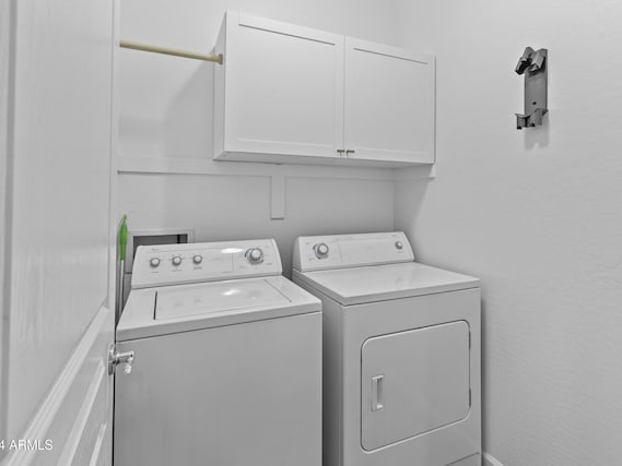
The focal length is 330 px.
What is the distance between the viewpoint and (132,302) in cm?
129

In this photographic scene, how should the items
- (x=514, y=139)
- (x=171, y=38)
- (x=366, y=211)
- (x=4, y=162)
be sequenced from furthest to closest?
(x=366, y=211) → (x=171, y=38) → (x=514, y=139) → (x=4, y=162)

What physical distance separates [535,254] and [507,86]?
0.77 m

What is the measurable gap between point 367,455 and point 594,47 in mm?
1774

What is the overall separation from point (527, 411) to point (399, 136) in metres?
1.47

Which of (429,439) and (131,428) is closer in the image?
(131,428)

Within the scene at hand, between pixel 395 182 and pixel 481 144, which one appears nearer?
pixel 481 144

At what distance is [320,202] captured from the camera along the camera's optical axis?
6.87 feet

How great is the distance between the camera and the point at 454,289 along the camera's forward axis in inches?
59.4

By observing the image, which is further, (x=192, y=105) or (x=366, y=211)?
(x=366, y=211)

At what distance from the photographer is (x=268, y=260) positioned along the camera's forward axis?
1723mm

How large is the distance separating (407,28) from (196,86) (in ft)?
4.64

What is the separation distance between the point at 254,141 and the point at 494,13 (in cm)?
129

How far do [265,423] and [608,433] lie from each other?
1.22 metres

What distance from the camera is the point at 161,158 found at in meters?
1.74

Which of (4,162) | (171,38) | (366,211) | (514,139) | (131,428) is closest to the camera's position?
(4,162)

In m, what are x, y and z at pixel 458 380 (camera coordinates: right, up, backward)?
(0.69, -0.68, -1.50)

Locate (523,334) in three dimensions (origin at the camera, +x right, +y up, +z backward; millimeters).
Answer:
(942, -451, -1423)

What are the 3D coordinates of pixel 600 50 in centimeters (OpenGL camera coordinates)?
(103, 65, -113)

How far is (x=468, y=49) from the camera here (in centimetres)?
168

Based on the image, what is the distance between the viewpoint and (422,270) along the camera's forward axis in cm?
182

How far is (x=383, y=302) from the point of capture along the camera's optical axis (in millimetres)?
1362

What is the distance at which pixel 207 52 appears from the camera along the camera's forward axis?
1827mm
